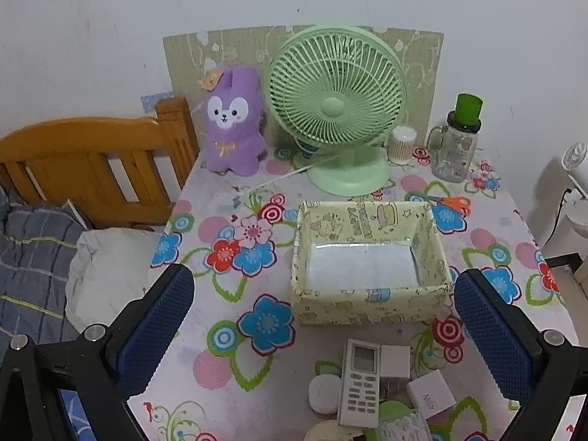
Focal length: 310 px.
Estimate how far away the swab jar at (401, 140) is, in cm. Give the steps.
Real size ≈ 9.0 cm
Edge pixels: (398, 165), (403, 125)
Size in the image = √((403 − 398)² + (165 − 125)²) = 40 px
Depth = focal length × real size ÷ size in the image = 310 × 9.0 ÷ 40 = 69.8 cm
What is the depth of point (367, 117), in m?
0.459
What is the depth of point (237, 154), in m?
0.627
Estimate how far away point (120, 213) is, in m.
0.838
